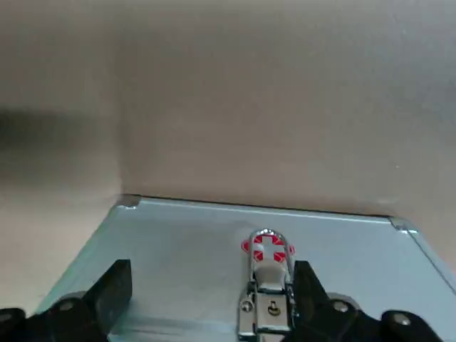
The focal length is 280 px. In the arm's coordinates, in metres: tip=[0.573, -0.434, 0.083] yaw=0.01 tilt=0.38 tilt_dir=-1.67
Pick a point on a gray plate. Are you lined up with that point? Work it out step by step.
Gray plate: at (181, 245)
Going straight down, the gripper lands at: (225, 185)
Gap right in the picture: about -0.025 m
Gap up in the picture: about -0.012 m
Picture right, in the arm's axes = (cos(yaw), sin(yaw)) = (cos(0.01), sin(0.01)) = (1.000, 0.010)
Picture up, in the arm's axes = (-sin(yaw), cos(yaw)) = (-0.010, 1.000)
Move = gap right * picture right + gap up * picture up = -0.025 * (1.000, 0.010) + (-0.012) * (-0.010, 1.000) = (-0.025, -0.012) m
New position = tip + move = (0.573, -0.434) + (-0.025, -0.012) = (0.548, -0.446) m
Length of the move = sqrt((-0.025)^2 + (-0.012)^2) = 0.028 m
Lined up (within 0.02 m)? 0.028 >= 0.02, so no
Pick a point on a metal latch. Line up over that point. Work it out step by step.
Metal latch: at (266, 303)
Going straight down, the gripper lands at: (225, 185)
Gap right in the picture: about 0.029 m
Gap up in the picture: about -0.004 m
Picture right, in the arm's axes = (cos(yaw), sin(yaw)) = (cos(0.01), sin(0.01)) = (1.000, 0.010)
Picture up, in the arm's axes = (-sin(yaw), cos(yaw)) = (-0.010, 1.000)
Move = gap right * picture right + gap up * picture up = 0.029 * (1.000, 0.010) + (-0.004) * (-0.010, 1.000) = (0.029, -0.004) m
New position = tip + move = (0.573, -0.434) + (0.029, -0.004) = (0.602, -0.438) m
Length of the move = sqrt(0.029^2 + (-0.004)^2) = 0.029 m
Lined up before moving (within 0.02 m)? 0.029 >= 0.02, so no
